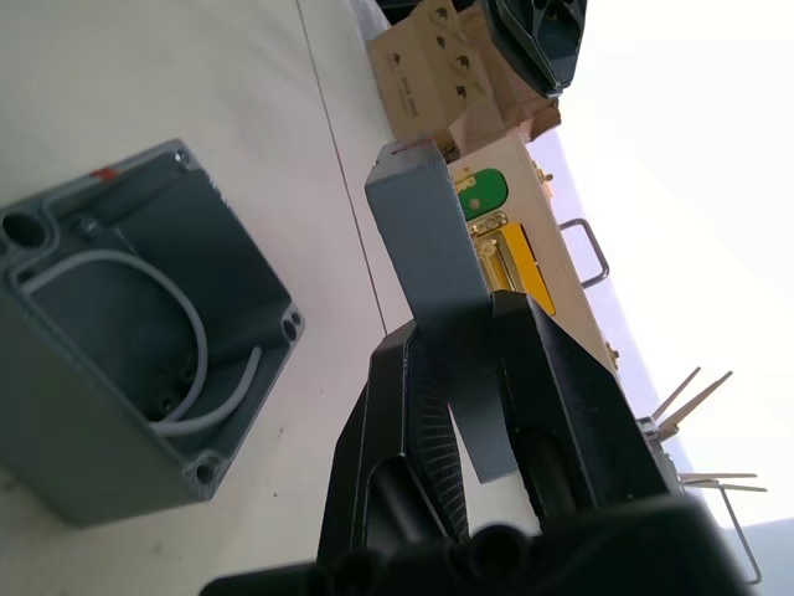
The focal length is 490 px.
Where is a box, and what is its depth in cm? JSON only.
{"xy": [138, 323], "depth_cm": 13.4}
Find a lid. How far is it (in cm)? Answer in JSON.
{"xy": [437, 272], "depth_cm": 8.8}
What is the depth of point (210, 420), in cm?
12.0
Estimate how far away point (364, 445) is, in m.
0.067
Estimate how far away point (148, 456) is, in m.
0.095
